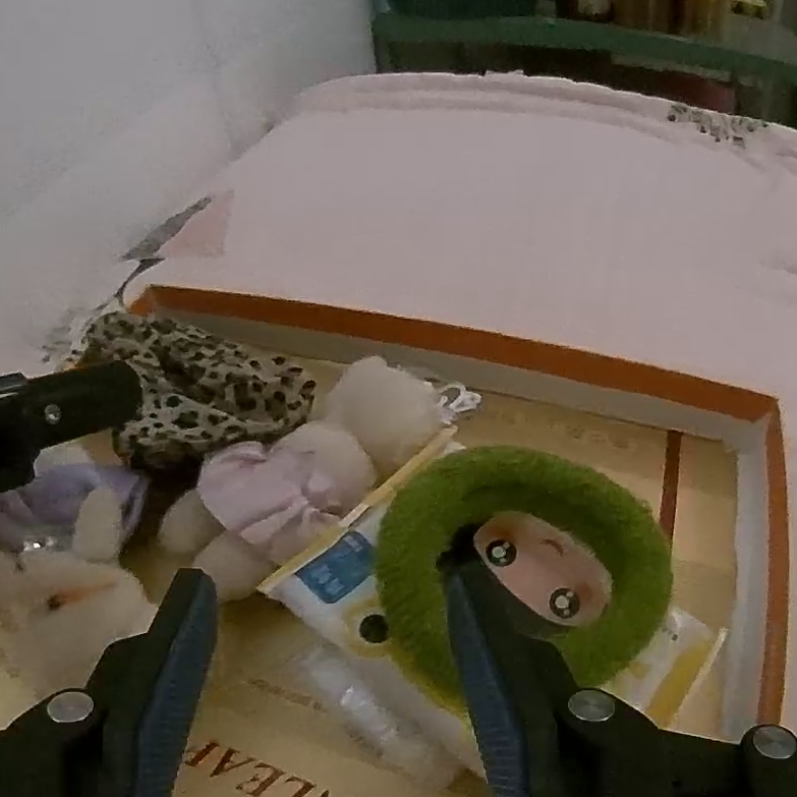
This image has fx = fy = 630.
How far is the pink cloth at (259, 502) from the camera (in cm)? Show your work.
Physical size ≈ 3.5 cm
Opposite edges: (234, 531), (305, 454)
Size in the image = √((305 - 234)² + (531 - 454)²) = 105 px
Depth = focal length · physical size / size in the image = 630 · 3.5 / 105 = 21.0 cm
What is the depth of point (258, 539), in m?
0.192
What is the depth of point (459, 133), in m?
0.465
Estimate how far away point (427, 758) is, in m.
0.161
